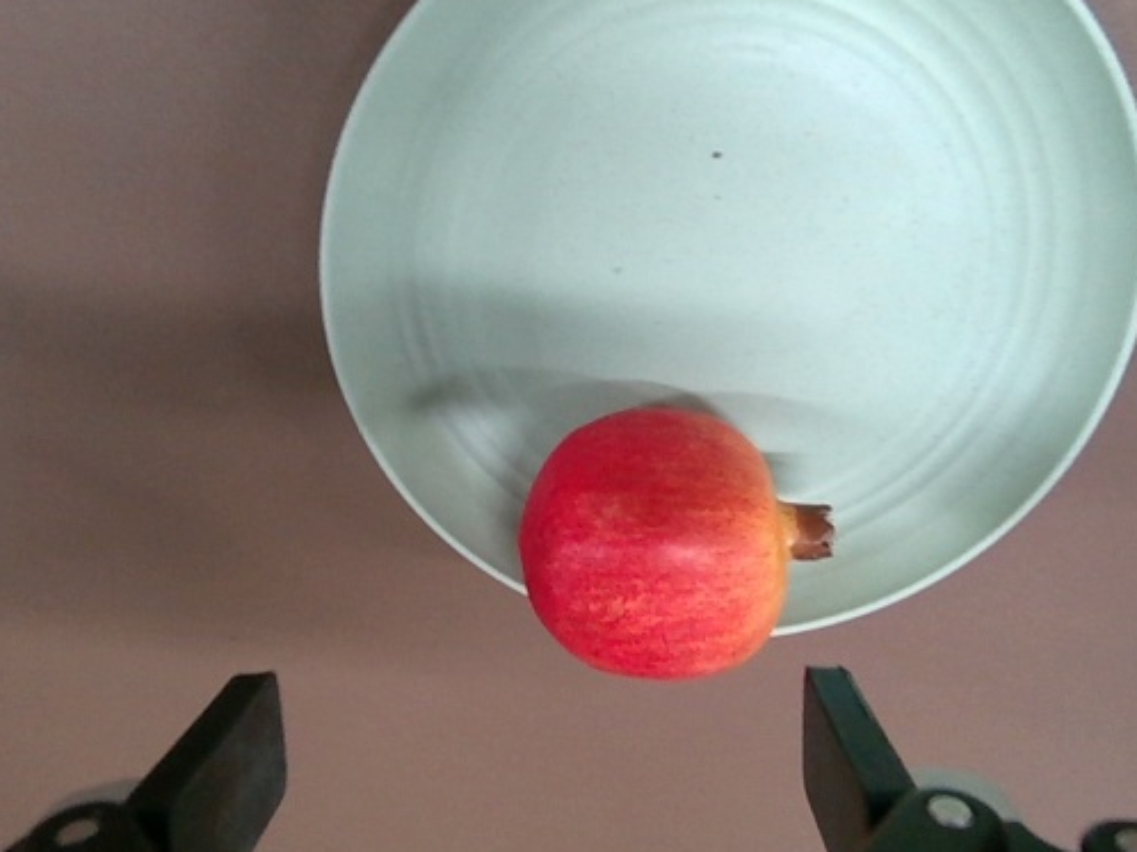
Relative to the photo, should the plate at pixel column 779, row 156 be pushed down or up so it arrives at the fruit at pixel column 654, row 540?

down

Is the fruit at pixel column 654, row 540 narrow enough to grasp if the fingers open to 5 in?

Yes.

